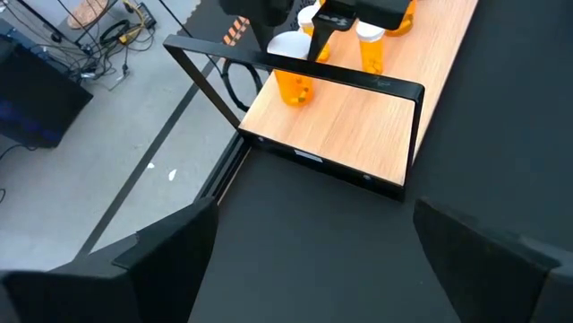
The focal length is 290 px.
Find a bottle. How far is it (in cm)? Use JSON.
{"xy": [369, 56], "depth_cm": 29.6}
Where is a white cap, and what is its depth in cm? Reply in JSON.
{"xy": [289, 45], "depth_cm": 27.6}
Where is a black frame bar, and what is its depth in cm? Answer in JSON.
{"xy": [403, 89], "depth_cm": 15.1}
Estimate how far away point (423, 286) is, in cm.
26.3
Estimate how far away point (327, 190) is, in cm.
32.8
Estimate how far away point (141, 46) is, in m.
2.132
